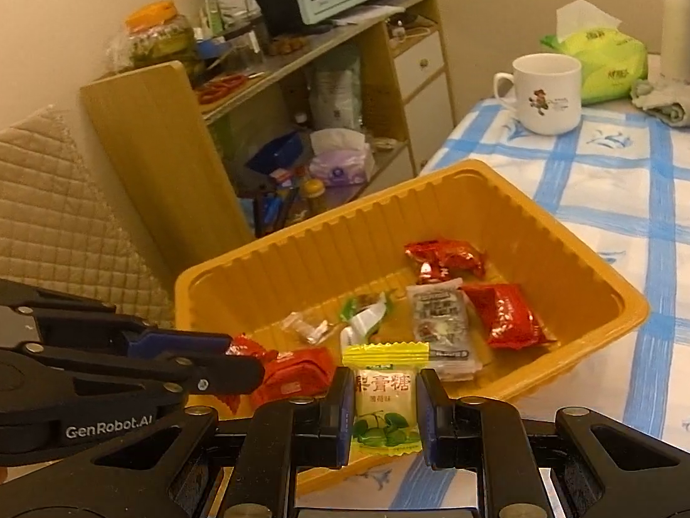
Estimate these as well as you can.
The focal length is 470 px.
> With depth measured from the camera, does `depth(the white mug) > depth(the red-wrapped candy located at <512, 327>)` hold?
Yes.
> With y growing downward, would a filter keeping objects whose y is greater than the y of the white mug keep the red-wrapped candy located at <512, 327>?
Yes.
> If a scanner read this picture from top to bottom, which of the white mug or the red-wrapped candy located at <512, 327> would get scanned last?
The red-wrapped candy.
